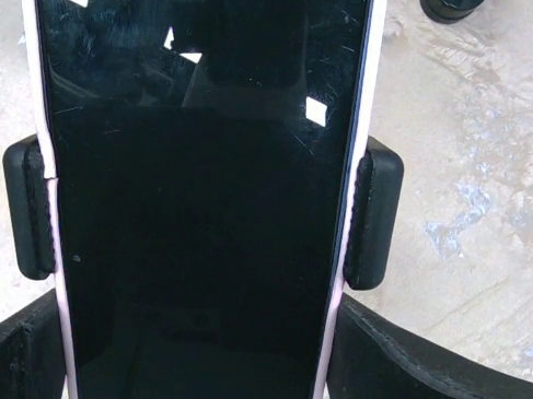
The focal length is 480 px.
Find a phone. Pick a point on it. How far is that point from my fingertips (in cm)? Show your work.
Where the fingertips would meet: pixel (196, 296), depth ≈ 15.0 cm
Phone: pixel (204, 77), depth ≈ 10.3 cm
Forward = object depth − fingertip depth = 10.3 − 15.0 = -4.7 cm
Right of the fingertips ≈ 0.2 cm
Down from the fingertips ≈ -5.2 cm
Straight-line distance = √(forward² + right² + down²) = √((-4.7)² + 0.2² + (-5.2)²) = 7.0 cm
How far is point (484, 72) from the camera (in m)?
0.347
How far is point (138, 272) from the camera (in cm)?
12.2
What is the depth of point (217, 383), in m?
0.134
